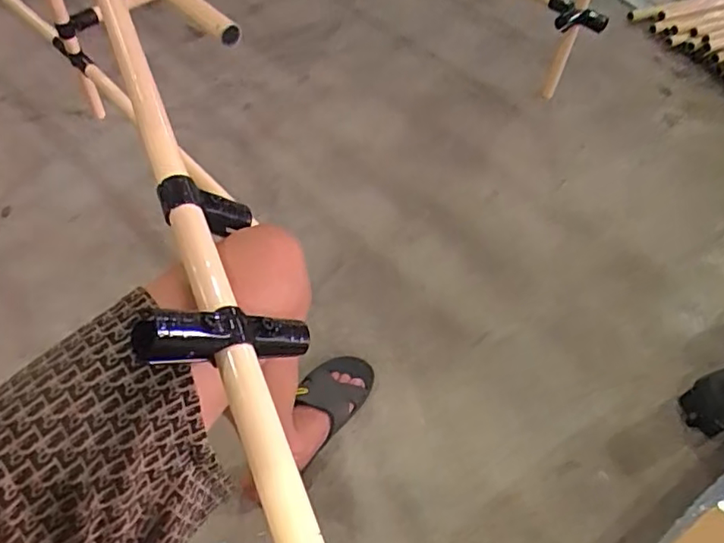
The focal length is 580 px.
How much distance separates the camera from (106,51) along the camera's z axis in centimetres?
115.2

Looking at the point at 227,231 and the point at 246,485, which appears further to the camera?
the point at 246,485

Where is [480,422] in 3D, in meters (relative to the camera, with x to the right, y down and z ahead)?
(0.191, 0.244, 0.948)

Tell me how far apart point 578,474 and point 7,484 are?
79.2cm

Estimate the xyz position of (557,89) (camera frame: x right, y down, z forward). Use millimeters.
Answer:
(485, -453, 1452)

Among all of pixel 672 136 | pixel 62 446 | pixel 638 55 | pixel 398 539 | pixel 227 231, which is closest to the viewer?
pixel 62 446

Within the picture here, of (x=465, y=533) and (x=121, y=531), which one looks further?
(x=465, y=533)

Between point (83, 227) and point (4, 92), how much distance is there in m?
0.505

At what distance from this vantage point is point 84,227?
3.499 ft

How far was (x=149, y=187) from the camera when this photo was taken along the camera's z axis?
1087mm

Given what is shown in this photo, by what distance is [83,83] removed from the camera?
47.65 inches

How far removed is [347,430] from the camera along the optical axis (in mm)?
911

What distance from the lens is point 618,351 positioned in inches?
41.08

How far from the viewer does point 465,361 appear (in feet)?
3.343

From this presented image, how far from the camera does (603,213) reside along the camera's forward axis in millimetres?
1241

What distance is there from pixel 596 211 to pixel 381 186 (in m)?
0.462

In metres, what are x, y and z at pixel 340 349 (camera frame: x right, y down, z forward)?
(-0.037, 0.131, 0.988)

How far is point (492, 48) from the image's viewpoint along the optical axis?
1559mm

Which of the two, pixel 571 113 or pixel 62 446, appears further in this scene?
pixel 571 113

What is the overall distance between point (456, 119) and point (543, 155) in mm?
216

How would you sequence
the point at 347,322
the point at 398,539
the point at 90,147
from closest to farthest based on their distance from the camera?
1. the point at 398,539
2. the point at 347,322
3. the point at 90,147

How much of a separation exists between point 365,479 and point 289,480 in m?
0.547

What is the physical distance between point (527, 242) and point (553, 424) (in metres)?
0.386
